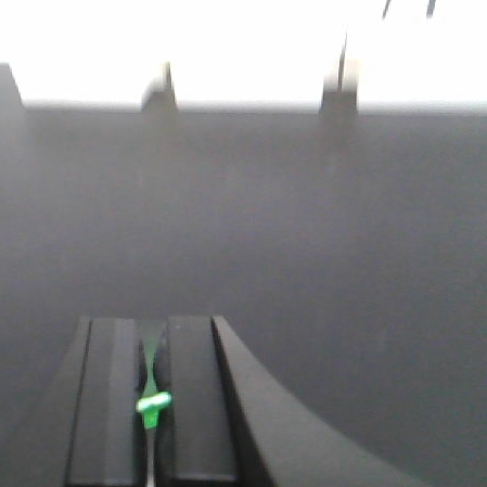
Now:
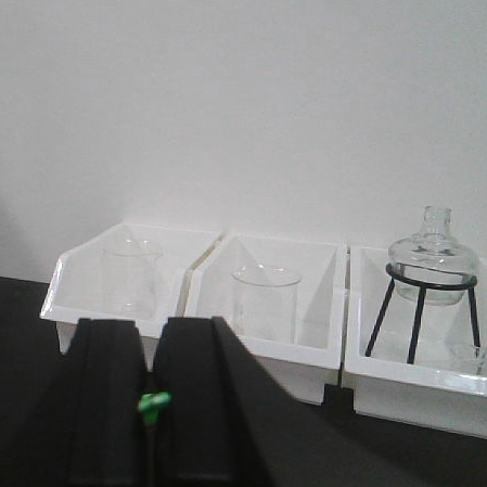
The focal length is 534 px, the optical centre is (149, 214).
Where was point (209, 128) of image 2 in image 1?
out of view
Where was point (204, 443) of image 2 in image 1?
on the gripper
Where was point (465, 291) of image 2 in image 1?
out of view
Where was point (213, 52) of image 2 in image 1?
out of view
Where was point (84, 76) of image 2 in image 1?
out of view
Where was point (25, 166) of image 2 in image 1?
out of view
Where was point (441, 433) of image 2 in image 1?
[455, 120]
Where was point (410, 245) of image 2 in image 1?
out of view
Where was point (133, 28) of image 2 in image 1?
out of view
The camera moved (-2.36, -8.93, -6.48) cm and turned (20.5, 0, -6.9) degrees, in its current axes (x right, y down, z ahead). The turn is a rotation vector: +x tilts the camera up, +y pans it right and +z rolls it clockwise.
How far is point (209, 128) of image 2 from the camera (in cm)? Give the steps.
In image 1: out of view, so can't triangulate
Depth ~ 72.4 cm
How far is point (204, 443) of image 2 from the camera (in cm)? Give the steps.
In image 1: it moves with the camera, so can't triangulate
Depth ~ 7.5 cm
